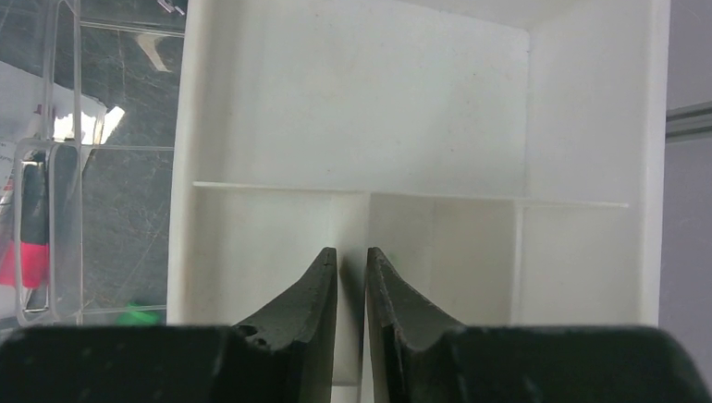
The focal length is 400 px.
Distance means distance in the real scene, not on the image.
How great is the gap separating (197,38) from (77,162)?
0.237m

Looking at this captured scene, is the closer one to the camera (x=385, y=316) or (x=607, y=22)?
(x=385, y=316)

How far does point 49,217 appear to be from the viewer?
1.004ft

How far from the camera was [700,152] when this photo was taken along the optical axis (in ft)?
1.486

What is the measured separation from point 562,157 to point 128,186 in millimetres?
315

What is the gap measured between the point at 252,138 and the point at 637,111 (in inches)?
6.08

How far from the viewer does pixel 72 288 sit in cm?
31.2

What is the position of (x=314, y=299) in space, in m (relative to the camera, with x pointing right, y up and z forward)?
(-0.010, -0.023, 0.093)

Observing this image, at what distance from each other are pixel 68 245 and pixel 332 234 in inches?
10.19

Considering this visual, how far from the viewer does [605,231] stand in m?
0.166

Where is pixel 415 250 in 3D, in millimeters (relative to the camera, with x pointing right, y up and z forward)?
(27, -22, 178)

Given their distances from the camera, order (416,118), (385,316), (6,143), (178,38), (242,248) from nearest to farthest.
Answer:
(385,316) → (242,248) → (416,118) → (6,143) → (178,38)

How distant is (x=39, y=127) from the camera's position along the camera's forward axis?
302mm

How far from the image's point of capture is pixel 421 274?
178 mm

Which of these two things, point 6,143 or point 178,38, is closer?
point 6,143

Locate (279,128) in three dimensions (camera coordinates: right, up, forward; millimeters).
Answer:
(-31, 30, 165)

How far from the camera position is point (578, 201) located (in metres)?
0.172

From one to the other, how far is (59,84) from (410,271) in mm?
314

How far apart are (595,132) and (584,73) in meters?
0.028

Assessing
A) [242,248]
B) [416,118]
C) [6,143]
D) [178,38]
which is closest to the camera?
[242,248]

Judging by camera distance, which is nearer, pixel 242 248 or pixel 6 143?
pixel 242 248

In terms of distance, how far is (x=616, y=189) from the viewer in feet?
0.541

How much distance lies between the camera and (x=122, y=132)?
0.325m
